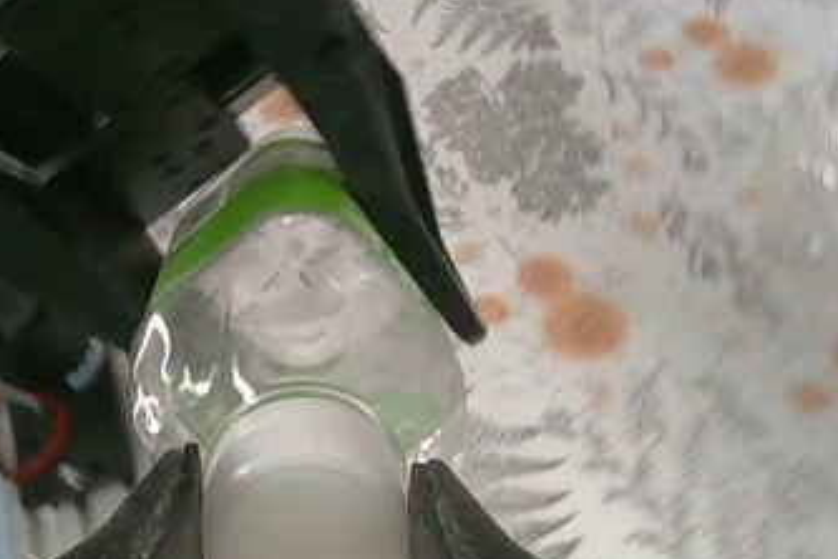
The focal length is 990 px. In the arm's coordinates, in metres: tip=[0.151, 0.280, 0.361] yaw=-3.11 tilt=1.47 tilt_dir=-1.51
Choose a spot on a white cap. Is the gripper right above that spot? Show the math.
White cap: at (305, 509)
Spot straight below the gripper: (312, 475)
Error right in the image: about 0.005 m
Error up in the image: about -0.018 m
Image right, in the arm's axes = (cos(yaw), sin(yaw)) = (cos(-3.11), sin(-3.11)) = (-1.000, -0.032)
Image up, in the arm's axes = (-sin(yaw), cos(yaw)) = (0.032, -1.000)
Move = error right * image right + error up * image up = 0.005 * (-1.000, -0.032) + (-0.018) * (0.032, -1.000) = (-0.006, 0.018) m
New position = tip + move = (0.151, 0.280) + (-0.006, 0.018) = (0.145, 0.298) m
Length of the move = sqrt((-0.006)^2 + 0.018^2) = 0.019 m
Lined up (within 0.02 m)? 0.019 < 0.02, so yes
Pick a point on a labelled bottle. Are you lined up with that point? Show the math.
Labelled bottle: at (295, 353)
Spot straight below the gripper: (312, 475)
Error right in the image: about -0.006 m
Error up in the image: about 0.031 m
Image right, in the arm's axes = (cos(yaw), sin(yaw)) = (cos(-3.11), sin(-3.11)) = (-1.000, -0.032)
Image up, in the arm's axes = (-sin(yaw), cos(yaw)) = (0.032, -1.000)
Move = error right * image right + error up * image up = -0.006 * (-1.000, -0.032) + 0.031 * (0.032, -1.000) = (0.007, -0.031) m
New position = tip + move = (0.151, 0.280) + (0.007, -0.031) = (0.158, 0.249) m
Length of the move = sqrt(0.007^2 + (-0.031)^2) = 0.032 m
Lined up (within 0.02 m)? 0.032 >= 0.02, so no
